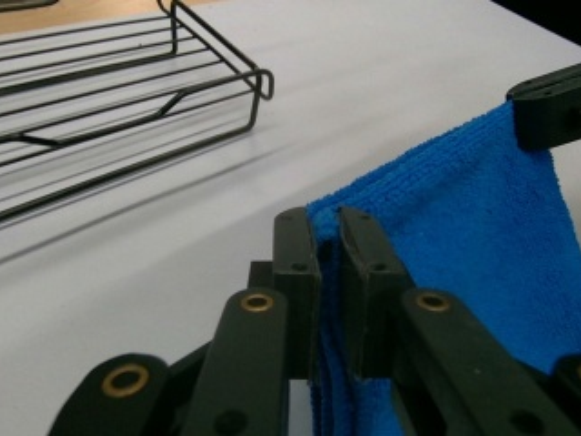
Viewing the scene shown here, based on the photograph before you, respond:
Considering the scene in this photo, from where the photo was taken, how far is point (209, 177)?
23.8 cm

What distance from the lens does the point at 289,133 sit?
10.96 inches

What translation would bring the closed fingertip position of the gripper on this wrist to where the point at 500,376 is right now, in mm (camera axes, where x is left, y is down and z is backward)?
(-21, 14, 61)

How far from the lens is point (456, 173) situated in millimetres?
125

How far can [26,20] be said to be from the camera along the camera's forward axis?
1.143 ft

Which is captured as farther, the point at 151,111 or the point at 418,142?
the point at 418,142

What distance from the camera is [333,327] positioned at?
0.288 ft

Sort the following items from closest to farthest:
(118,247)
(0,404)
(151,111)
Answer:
(0,404) < (118,247) < (151,111)

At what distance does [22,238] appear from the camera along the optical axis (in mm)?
190

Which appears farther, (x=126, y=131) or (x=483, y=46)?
(x=483, y=46)

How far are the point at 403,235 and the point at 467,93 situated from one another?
29.6 cm

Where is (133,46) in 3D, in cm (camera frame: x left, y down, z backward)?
(12.8, -14.0, -31.6)

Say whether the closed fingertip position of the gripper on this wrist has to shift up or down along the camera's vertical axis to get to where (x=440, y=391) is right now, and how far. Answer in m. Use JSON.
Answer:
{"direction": "down", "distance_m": 0.017}

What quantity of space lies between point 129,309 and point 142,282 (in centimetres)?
1.5

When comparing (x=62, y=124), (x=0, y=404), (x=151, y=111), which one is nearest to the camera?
(x=0, y=404)

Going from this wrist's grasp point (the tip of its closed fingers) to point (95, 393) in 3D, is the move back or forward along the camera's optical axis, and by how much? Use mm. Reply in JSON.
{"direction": "back", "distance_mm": 59}

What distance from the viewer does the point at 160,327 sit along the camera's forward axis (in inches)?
6.83

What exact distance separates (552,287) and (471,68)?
30.2 centimetres

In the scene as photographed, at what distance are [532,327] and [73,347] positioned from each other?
0.184 metres

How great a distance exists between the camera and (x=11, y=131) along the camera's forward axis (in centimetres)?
23.4

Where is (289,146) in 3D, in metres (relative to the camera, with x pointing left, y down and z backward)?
(0.001, -0.049, -0.270)

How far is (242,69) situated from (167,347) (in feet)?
0.769

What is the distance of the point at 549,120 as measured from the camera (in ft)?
0.523

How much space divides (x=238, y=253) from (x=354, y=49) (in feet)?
0.866

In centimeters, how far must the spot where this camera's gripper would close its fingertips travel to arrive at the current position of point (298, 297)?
4.0

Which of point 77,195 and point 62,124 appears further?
point 62,124

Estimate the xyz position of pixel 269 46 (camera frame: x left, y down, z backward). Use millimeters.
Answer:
(19, -154, -354)
